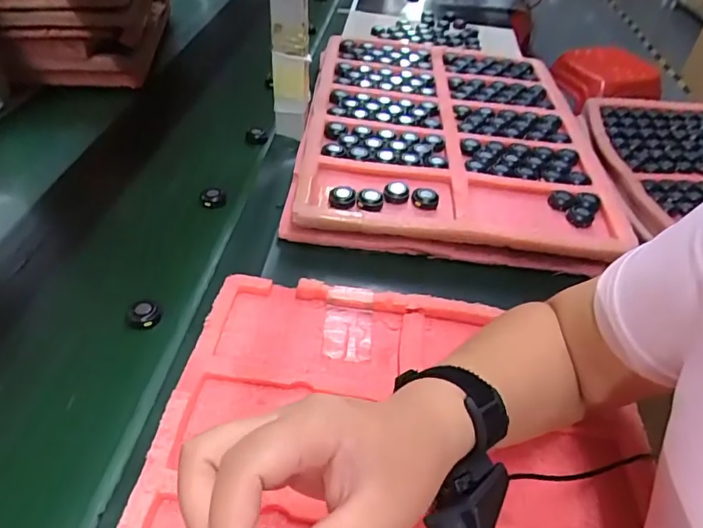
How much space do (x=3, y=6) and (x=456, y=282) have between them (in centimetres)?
73.6

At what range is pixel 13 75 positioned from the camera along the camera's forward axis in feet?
2.57

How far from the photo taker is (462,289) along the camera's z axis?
0.57 m

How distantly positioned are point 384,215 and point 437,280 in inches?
3.79

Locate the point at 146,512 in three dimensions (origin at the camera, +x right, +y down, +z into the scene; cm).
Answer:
(-13.3, 16.1, 32.6)

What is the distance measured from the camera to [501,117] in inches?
29.05

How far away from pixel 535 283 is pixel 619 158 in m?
0.49

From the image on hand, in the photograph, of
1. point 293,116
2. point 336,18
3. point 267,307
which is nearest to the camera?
point 267,307

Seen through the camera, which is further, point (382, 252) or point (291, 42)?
point (291, 42)

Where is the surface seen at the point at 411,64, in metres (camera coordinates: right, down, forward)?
(0.102, -0.341, 0.858)

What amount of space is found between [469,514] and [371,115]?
56.3 cm

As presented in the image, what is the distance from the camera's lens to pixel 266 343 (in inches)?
17.50

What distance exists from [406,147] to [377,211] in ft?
0.45

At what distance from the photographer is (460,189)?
603 mm

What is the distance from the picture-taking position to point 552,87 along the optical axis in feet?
2.70

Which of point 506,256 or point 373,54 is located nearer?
point 506,256

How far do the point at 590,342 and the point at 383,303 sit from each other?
0.18 metres

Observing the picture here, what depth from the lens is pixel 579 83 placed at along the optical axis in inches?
65.97

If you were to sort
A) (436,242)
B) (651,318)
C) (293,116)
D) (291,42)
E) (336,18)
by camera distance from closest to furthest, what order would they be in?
(651,318) → (436,242) → (291,42) → (293,116) → (336,18)

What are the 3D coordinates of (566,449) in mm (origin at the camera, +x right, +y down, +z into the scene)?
(174, 150, 408)

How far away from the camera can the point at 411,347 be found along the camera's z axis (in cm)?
46.3

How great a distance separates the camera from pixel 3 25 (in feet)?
2.38

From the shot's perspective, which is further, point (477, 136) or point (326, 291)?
point (477, 136)
